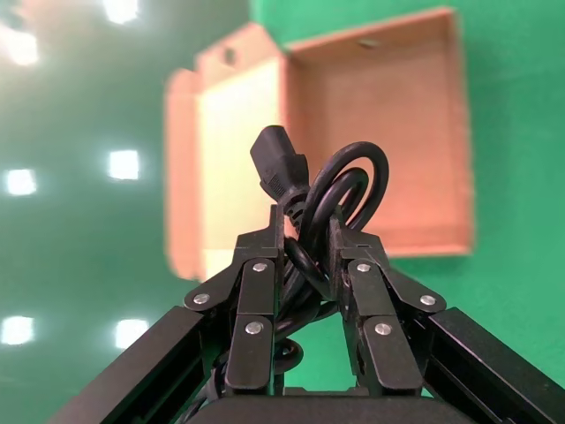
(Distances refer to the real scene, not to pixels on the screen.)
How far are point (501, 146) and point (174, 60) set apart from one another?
1.563 feet

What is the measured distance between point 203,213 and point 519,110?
37.0 centimetres

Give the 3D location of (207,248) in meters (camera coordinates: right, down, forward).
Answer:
(-0.093, 0.046, 0.480)

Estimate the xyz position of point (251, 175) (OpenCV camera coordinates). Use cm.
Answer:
(-3.7, -4.3, 45.1)

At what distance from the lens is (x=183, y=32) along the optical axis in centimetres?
59.4

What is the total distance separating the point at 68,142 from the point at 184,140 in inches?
11.78

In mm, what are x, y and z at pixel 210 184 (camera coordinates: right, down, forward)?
(-91, -35, 488)

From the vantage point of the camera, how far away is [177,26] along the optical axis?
594 mm

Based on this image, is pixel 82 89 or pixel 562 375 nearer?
pixel 562 375

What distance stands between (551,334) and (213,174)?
40.1 centimetres

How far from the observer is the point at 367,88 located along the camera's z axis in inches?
17.03

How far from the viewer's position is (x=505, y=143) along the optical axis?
38.5cm

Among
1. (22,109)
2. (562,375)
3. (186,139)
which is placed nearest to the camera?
(562,375)

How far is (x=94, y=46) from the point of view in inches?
25.69

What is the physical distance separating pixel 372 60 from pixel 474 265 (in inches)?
9.74

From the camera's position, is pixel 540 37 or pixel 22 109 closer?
pixel 540 37

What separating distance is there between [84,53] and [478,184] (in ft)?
2.143

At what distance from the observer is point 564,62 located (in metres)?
0.372

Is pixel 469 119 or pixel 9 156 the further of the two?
pixel 9 156

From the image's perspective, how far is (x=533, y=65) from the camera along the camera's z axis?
1.249 feet

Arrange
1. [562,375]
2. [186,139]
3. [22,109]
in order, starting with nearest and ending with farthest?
[562,375]
[186,139]
[22,109]

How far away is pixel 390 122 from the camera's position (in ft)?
1.385

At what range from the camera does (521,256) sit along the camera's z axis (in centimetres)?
37.5
